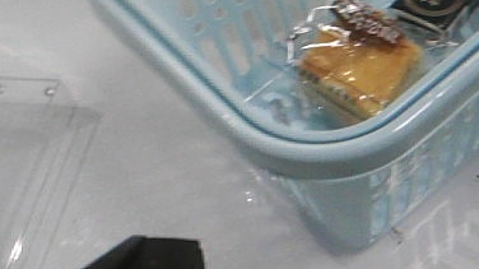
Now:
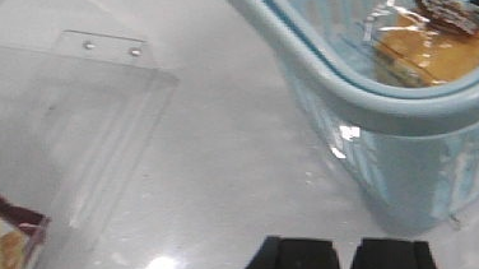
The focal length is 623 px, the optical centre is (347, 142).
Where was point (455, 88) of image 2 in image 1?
[371, 128]
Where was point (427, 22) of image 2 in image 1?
[349, 34]
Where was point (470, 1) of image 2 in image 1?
[392, 6]
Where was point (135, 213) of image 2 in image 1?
[69, 264]
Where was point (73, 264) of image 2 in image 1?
out of view
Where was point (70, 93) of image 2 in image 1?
out of view
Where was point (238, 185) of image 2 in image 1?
[175, 221]
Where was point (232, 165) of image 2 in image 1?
[166, 200]
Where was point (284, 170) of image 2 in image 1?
[221, 200]
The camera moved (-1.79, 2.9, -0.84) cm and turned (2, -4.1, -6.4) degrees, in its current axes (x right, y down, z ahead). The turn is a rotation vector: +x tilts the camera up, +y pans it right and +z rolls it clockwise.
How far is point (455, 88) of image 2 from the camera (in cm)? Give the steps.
Same point in image 1: (371, 128)
Lens distortion: small
Without the rotation = (371, 128) rotated by (-2, 4.1, 6.4) degrees = (416, 155)
Parallax in y = 155 - 88 = 67 px
Pixels from centre = 155 - 142 = 13 px
Depth = (focal length · move down - pixels from centre · move ahead) / parallax = (623 · 2.9 - 13 · (-0.84)) / 67 = (1806.7 - (-10.92)) / 67 = 1817.62 / 67 = 27.1 cm
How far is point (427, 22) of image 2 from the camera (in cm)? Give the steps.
Same point in image 1: (349, 34)
Lens distortion: small
Without the rotation = (349, 34) rotated by (-2, 4.1, 6.4) degrees = (404, 59)
Parallax in y = 59 - 22 = 37 px
Pixels from centre = 59 - 142 = -83 px
Depth = (focal length · move down - pixels from centre · move ahead) / parallax = (623 · 2.9 - (-83) · (-0.84)) / 37 = (1806.7 - 69.72) / 37 = 1736.98 / 37 = 46.9 cm
